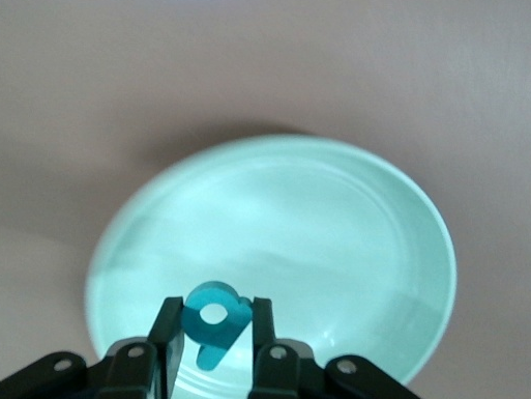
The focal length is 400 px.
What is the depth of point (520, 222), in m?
0.240
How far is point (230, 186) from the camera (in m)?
0.207
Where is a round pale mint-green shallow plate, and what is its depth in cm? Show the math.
Position in the image: (306, 222)
Endpoints: (103, 236), (455, 268)
Size in the image = √((455 − 103)² + (268 − 236)²) = 353 px
Real size ≈ 18.3 cm
Distance = focal length × real size / size in the image = 400 × 18.3 / 353 = 20.7 cm
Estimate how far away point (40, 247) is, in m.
0.220
